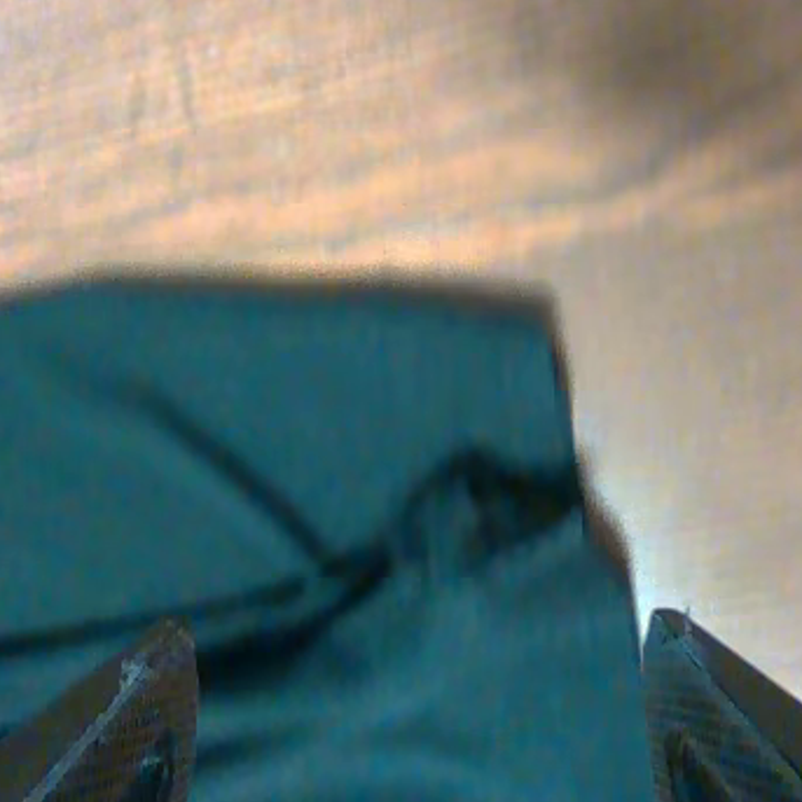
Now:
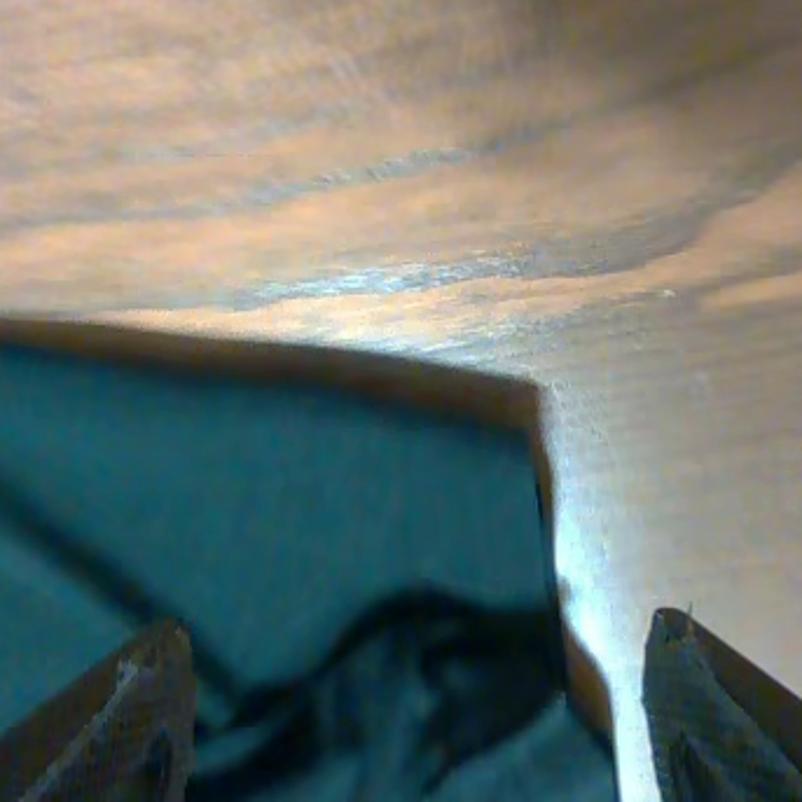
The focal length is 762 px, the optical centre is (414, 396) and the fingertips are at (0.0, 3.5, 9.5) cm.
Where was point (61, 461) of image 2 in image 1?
[204, 377]
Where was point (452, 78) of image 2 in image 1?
[480, 78]
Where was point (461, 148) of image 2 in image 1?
[487, 126]
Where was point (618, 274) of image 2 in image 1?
[603, 204]
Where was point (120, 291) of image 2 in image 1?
[251, 246]
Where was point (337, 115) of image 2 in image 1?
[401, 112]
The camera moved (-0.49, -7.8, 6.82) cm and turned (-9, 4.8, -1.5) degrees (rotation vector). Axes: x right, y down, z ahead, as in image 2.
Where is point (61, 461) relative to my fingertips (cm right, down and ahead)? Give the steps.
Match in image 1: (204, 377)
Lens distortion: small
Corrected for the turn = (204, 377) rotated by (9, -4.8, 1.5) degrees = (131, 247)
Parallax in y = 247 − 461 = -214 px
Pixels from centre = 247 − 396 = -149 px
Depth = (focal length × move down − pixels from centre × move ahead) / parallax = (762 × (-7.8) − (-149) × 6.82) / (-214) = (-5943.6 − (-1016.18)) / (-214) = -4927.42 / (-214) = 23.0 cm
Right of the camera = (x − centre x) × depth / focal length = (61 − 414) × 23.0 / 762 = -10.7 cm
Down from the camera = (y − centre y) × depth / focal length = (461 − 396) × 23.0 / 762 = 2.0 cm
Offset = (right, down, depth) − fingertips = (-10.7, 2.0, 23.0) − (0.0, 3.5, 9.5) = (-10.7, -1.5, 13.5) cm
Would closing now pinch that exact spot? no
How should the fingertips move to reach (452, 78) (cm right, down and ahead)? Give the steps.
Match in image 1: (480, 78)
Lens distortion: small
Corrected for the turn = (480, 78) rotated by (9, -4.8, 1.5) degrees = (429, -71)
Parallax in y = -71 − 78 = -149 px
Pixels from centre = -71 − 396 = -467 px
Depth = (focal length × move down − pixels from centre × move ahead) / parallax = (762 × (-7.8) − (-467) × 6.82) / (-149) = (-5943.6 − (-3184.94)) / (-149) = -2758.66 / (-149) = 18.5 cm
Right of the camera = (x − centre x) × depth / focal length = (452 − 414) × 18.5 / 762 = 0.9 cm
Down from the camera = (y − centre y) × depth / focal length = (78 − 396) × 18.5 / 762 = -7.7 cm
Offset = (right, down, depth) − fingertips = (0.9, -7.7, 18.5) − (0.0, 3.5, 9.5) = (0.9, -11.2, 9.0) cm
Would closing now pinch that exact spot? no
